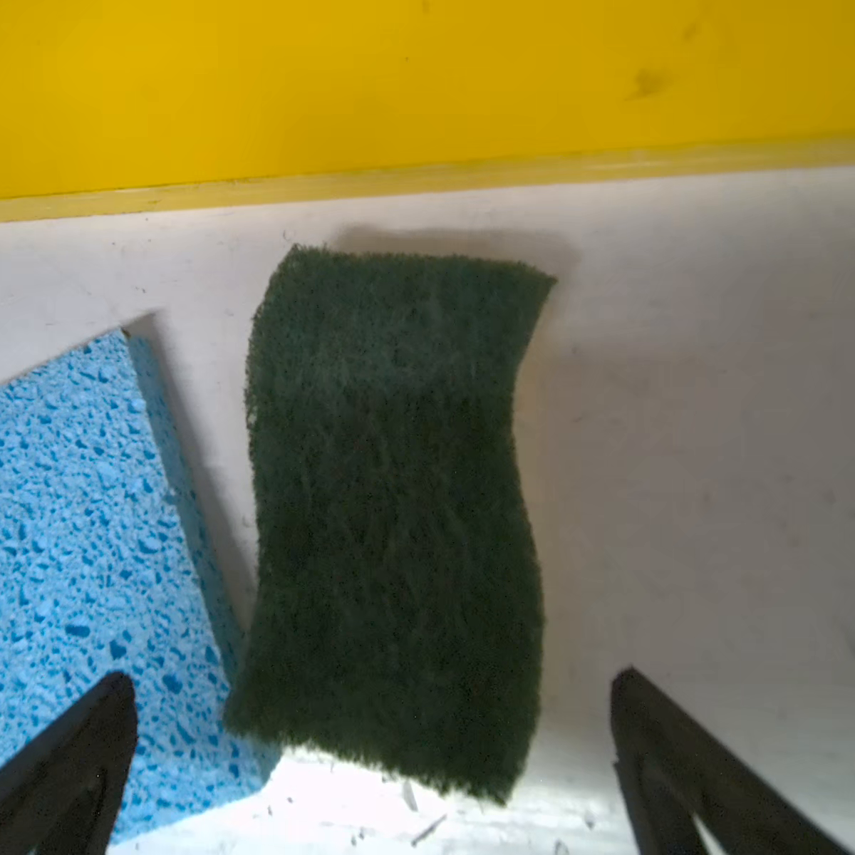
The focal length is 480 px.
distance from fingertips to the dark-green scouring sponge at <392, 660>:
12 millimeters
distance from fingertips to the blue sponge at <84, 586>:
86 millimeters
